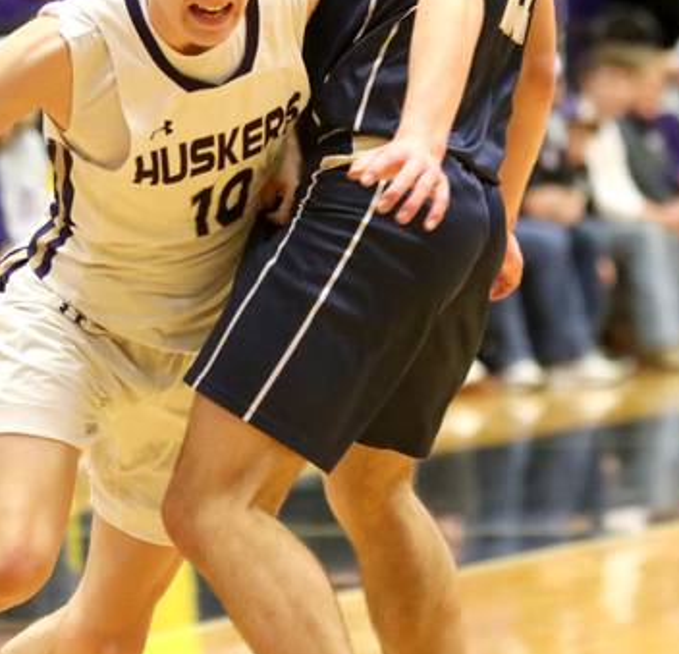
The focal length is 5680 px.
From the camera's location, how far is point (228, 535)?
8.13m

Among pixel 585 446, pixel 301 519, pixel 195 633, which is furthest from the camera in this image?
pixel 585 446

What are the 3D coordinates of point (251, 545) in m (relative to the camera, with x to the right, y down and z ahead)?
(-0.13, 0.31, 8.13)

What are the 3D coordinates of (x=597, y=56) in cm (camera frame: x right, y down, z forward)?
(120, -126, 2643)

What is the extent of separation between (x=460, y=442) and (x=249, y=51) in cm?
1174

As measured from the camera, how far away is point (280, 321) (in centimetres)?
814

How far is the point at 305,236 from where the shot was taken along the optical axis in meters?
8.26

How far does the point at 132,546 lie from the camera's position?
8.81m

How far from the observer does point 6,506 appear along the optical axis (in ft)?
28.0

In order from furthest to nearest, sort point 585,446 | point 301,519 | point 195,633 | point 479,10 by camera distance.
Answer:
1. point 585,446
2. point 301,519
3. point 195,633
4. point 479,10

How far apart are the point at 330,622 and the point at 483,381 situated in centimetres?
1602

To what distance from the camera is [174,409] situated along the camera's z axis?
8.81 m

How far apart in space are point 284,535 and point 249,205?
0.67m

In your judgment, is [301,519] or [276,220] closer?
[276,220]

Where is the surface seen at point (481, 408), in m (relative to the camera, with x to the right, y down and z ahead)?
(0.57, 0.32, 22.69)

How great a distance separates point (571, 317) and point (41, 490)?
16.0m

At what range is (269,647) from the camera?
8.16 metres

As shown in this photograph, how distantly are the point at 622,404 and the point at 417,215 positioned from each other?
48.5 ft

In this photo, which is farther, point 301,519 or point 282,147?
point 301,519

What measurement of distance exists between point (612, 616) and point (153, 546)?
4.52m

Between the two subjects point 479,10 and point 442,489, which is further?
point 442,489

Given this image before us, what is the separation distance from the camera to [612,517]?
16411 millimetres

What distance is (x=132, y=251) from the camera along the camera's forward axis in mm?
8728
